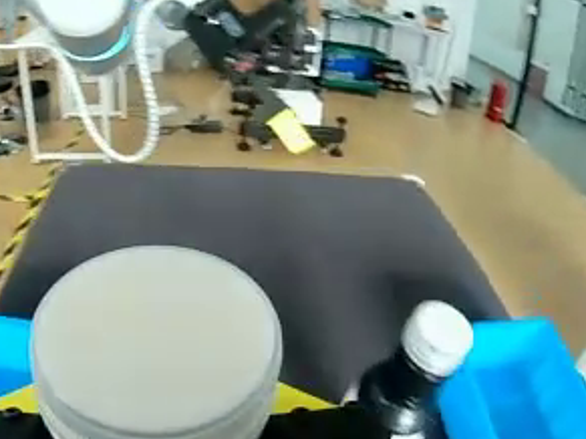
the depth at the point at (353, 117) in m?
3.28 meters or so.
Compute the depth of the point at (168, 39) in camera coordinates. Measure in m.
Approximately 3.62 meters.
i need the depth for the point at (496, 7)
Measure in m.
I'd say 3.91 meters.
